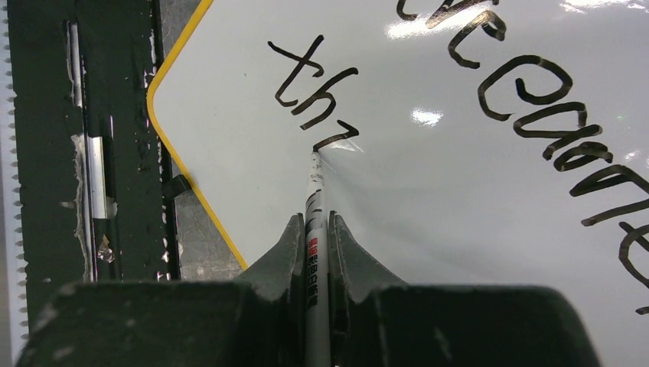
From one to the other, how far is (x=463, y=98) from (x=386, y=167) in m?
0.049

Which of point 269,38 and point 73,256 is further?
point 73,256

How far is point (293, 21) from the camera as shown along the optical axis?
17.0 centimetres

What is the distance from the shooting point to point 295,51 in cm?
17.5

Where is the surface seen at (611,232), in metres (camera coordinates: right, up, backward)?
(0.116, -0.019, -0.131)

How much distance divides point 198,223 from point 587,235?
0.858ft

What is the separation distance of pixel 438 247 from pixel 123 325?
0.161 metres

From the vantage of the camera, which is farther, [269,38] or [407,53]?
[269,38]

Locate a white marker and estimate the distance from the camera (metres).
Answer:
[315,199], 0.148 metres

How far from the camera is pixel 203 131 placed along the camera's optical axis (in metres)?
0.232

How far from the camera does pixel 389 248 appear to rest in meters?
0.186

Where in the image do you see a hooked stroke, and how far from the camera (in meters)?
(304, 63), 0.175 meters

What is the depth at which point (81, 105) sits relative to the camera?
275 millimetres

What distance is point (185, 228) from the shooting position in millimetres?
282

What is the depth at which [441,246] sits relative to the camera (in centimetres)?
17.0

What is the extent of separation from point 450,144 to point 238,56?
130mm

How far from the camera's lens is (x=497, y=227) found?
0.501 feet

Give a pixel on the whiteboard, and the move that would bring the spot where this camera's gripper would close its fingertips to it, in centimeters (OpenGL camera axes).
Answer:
(459, 213), offset (6.8, 0.3, -1.0)

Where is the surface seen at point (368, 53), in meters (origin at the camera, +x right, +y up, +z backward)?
(0.022, 0.062, -0.156)
